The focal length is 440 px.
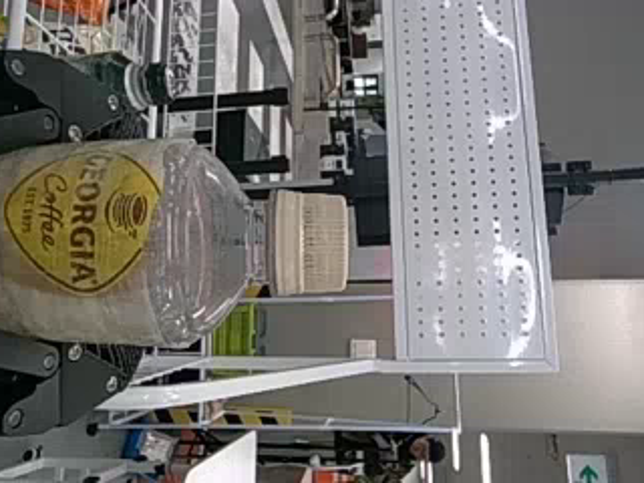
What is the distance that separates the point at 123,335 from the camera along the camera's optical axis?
0.342 feet

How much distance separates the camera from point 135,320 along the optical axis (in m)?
0.100

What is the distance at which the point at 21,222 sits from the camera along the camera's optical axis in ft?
0.315

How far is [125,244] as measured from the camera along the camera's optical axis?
94 mm

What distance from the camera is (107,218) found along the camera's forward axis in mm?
94

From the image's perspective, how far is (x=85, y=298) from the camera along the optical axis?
0.097 meters

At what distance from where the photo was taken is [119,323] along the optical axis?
10.1 cm

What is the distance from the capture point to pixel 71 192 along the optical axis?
0.096 m

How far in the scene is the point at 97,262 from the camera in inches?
3.72

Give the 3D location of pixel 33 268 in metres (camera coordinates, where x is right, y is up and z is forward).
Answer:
(-0.065, -0.006, 0.096)
